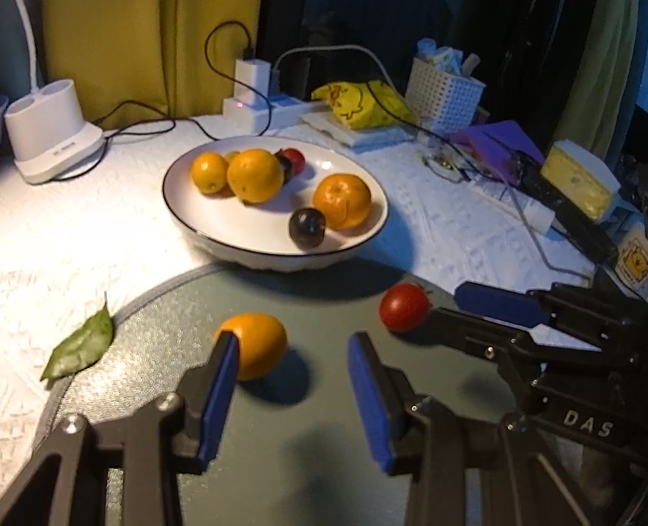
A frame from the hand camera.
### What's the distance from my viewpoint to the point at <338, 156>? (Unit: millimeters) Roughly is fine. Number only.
306

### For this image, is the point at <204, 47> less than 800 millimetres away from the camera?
yes

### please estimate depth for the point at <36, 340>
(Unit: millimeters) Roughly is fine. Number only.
133

